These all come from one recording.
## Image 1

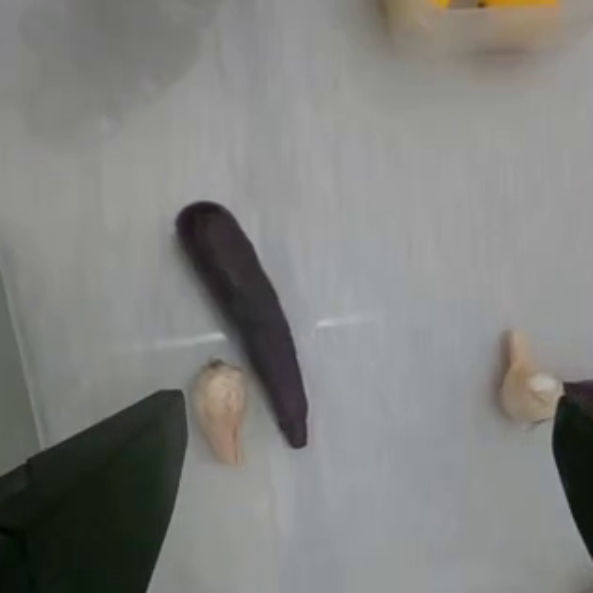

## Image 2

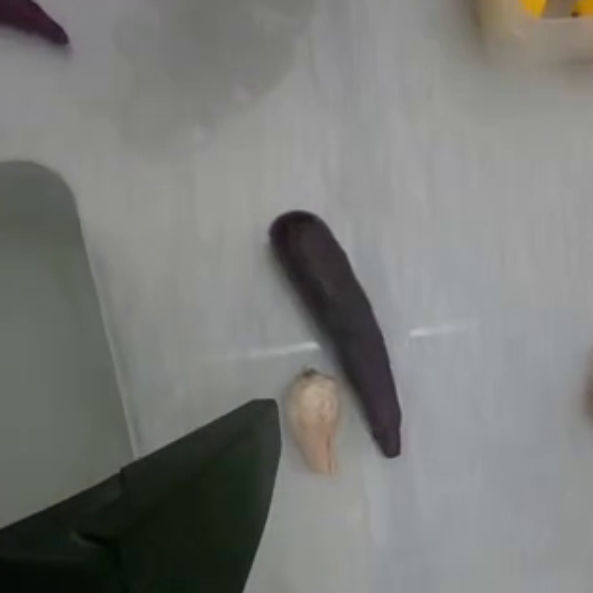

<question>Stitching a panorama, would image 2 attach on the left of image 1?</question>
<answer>yes</answer>
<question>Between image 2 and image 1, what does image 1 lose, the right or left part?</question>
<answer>left</answer>
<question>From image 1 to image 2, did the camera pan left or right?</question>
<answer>left</answer>
